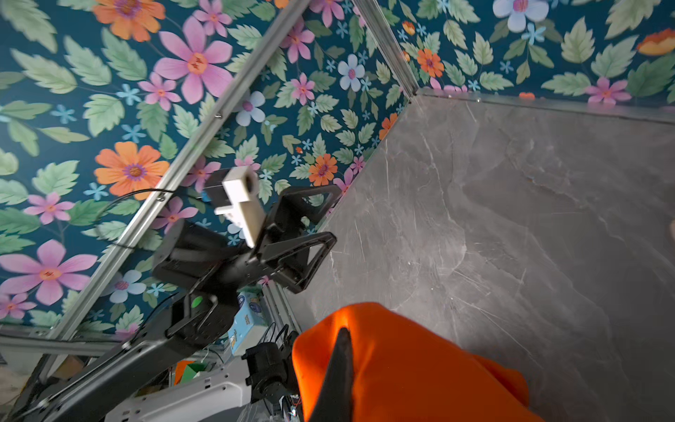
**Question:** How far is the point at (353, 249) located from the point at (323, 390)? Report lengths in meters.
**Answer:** 0.565 m

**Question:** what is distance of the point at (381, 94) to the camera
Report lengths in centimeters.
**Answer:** 75.9 cm

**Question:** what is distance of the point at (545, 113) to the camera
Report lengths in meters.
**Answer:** 0.471 m

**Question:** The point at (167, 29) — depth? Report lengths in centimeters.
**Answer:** 45.0 cm

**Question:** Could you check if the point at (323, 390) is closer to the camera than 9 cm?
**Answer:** yes

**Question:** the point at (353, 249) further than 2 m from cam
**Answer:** no

